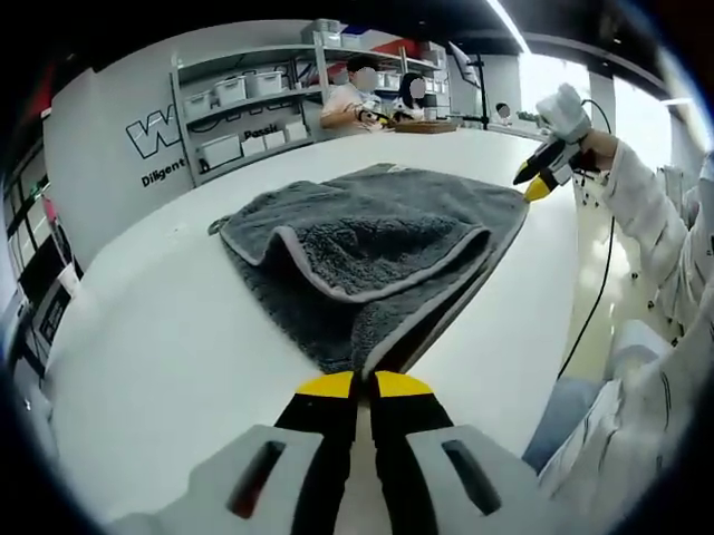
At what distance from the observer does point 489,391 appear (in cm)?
10.7

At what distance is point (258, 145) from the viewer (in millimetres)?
2233

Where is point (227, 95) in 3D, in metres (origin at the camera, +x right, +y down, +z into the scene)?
(-1.328, -1.709, 1.566)

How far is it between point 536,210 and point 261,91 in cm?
268.0

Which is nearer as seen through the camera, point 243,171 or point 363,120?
point 243,171

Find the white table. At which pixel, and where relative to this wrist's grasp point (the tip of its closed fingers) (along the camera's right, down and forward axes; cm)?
(169,334), offset (-18.1, 1.3, 3.8)

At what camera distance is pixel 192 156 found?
167.8 cm

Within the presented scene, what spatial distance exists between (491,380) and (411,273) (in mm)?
96

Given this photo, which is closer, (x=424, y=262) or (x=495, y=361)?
(x=495, y=361)

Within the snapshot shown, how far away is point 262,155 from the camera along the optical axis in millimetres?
2259

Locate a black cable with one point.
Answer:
(597,301)

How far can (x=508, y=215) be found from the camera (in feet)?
0.867

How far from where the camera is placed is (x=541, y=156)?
265mm

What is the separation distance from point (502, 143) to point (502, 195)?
836 mm

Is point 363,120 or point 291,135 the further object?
point 291,135

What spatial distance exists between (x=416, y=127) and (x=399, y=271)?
1.300m

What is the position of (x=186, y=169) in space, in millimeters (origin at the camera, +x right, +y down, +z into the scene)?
(-2141, -1208, 2115)

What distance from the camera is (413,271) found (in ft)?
0.577

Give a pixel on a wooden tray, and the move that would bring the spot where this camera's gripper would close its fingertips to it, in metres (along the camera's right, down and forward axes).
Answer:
(426, 127), offset (0.364, -0.836, 0.988)

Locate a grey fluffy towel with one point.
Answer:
(379,240)

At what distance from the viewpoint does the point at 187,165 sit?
2105 millimetres
